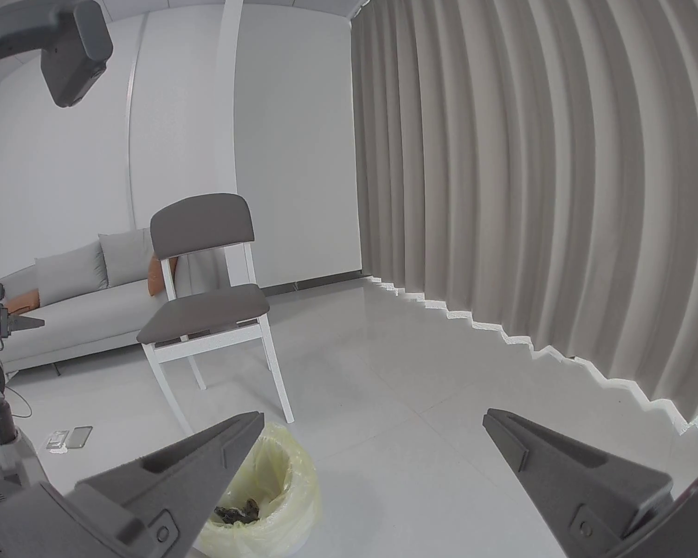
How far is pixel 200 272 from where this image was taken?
4.172 ft

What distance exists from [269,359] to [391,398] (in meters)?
0.47

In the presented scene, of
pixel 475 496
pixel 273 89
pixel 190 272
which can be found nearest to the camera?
pixel 475 496

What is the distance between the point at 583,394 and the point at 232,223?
153.1cm

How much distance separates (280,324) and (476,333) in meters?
1.25

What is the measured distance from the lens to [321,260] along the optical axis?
236.4 centimetres

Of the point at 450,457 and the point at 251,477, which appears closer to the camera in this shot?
the point at 251,477

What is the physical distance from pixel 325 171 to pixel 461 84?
1425mm

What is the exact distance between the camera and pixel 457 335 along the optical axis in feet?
4.02

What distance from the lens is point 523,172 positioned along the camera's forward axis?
0.88 m

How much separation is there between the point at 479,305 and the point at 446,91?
1.27 meters

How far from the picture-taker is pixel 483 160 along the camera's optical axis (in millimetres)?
1061

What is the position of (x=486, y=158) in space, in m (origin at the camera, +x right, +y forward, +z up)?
(0.687, 1.051, 0.629)

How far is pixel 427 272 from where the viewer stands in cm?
164.2

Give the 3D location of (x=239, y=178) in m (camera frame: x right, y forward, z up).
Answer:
(-0.956, 1.936, 0.873)

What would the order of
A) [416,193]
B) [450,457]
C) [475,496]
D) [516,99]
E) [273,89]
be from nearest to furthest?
[475,496] < [450,457] < [516,99] < [416,193] < [273,89]

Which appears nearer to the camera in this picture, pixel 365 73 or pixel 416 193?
pixel 416 193

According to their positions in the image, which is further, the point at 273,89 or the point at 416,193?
the point at 273,89

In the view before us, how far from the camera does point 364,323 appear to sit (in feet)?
4.96

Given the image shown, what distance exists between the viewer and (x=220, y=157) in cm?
122.2

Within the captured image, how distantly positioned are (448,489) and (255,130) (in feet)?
8.53

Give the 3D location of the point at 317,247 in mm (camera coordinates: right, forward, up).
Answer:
(-308, 2323, 300)

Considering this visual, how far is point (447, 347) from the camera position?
112.4 centimetres
